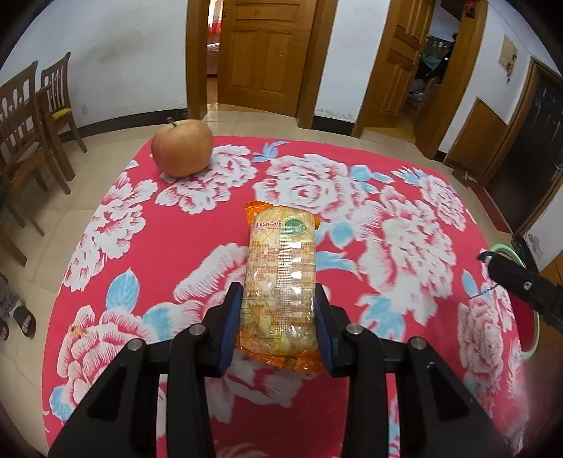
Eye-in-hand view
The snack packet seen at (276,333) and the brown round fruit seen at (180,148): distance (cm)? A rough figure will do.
~19 cm
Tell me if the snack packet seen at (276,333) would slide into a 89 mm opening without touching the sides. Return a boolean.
true
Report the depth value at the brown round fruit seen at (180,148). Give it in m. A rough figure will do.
~0.19 m
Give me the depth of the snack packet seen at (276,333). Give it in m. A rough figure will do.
~0.10 m
